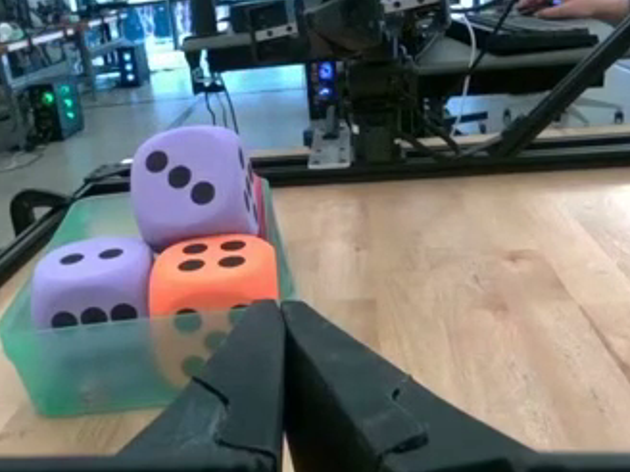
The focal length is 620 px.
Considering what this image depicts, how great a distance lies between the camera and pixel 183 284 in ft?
1.175

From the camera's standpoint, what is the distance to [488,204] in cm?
65.7

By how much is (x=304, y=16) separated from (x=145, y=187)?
215mm

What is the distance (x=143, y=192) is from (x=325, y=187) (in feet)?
1.174

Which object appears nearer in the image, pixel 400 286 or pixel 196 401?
pixel 196 401

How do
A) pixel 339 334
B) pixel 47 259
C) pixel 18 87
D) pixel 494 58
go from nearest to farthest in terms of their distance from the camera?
1. pixel 339 334
2. pixel 47 259
3. pixel 494 58
4. pixel 18 87

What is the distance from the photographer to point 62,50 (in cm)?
473.9

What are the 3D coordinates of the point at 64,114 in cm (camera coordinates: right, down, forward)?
(-193.7, -94.4, 456.0)

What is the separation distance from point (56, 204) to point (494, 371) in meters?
0.523

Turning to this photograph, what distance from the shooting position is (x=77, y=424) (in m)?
0.370

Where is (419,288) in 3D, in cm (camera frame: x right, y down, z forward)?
(7.9, 4.1, 50.6)

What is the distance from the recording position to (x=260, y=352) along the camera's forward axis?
84 mm

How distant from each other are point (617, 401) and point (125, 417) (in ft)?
0.923

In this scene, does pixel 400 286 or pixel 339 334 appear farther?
pixel 400 286

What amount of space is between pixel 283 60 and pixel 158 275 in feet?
2.736

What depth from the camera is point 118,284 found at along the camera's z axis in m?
0.369

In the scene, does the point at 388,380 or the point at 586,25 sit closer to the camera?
the point at 388,380

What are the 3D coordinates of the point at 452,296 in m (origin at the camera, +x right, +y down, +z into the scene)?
(0.101, 0.045, 0.493)

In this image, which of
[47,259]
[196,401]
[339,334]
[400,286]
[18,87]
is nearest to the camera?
[196,401]

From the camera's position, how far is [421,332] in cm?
44.8

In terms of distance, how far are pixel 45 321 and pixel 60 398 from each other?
0.048 m

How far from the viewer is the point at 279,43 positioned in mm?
1110

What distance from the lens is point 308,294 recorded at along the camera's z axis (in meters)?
0.509
